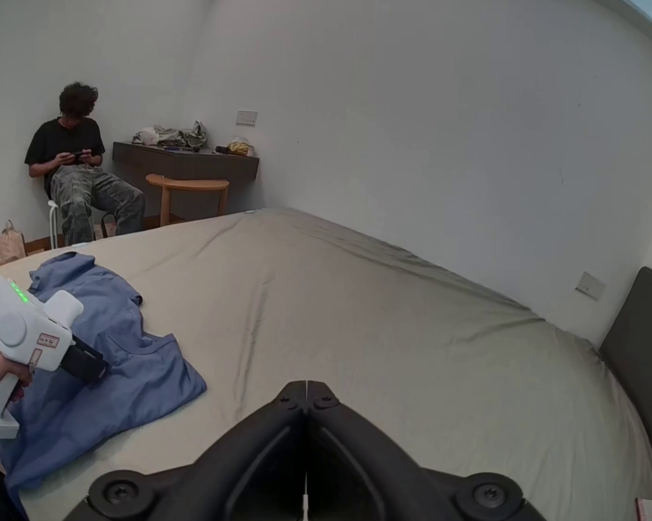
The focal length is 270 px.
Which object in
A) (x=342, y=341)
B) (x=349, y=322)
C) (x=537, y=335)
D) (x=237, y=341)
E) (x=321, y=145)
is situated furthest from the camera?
(x=321, y=145)

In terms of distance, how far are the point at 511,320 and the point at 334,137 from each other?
1214 millimetres

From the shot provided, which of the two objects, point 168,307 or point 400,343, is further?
point 400,343

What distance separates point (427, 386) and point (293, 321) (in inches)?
12.79

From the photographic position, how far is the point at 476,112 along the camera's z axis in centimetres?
100.2

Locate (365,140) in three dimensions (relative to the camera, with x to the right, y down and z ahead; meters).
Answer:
(0.207, -0.612, 1.272)

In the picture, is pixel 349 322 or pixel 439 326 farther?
pixel 439 326

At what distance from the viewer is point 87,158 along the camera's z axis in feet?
3.451

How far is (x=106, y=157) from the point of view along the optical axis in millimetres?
1409

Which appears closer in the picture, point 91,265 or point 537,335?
point 91,265

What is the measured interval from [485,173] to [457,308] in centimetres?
65.5

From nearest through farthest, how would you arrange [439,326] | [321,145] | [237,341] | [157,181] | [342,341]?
[237,341] → [342,341] → [439,326] → [157,181] → [321,145]

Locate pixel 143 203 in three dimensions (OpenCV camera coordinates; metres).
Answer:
(-0.938, -0.307, 1.153)

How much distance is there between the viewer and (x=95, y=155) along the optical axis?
3.931ft

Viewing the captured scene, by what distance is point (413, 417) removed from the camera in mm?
408

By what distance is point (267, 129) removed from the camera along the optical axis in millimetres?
1507

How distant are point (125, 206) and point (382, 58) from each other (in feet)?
4.946

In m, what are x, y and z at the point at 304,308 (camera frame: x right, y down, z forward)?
(-0.051, 0.116, 0.645)

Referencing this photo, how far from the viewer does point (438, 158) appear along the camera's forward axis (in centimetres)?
114.0

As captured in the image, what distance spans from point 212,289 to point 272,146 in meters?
1.200

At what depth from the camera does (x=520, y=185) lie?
99.3 centimetres

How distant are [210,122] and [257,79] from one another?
507 mm

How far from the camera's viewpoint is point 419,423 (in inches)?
15.55
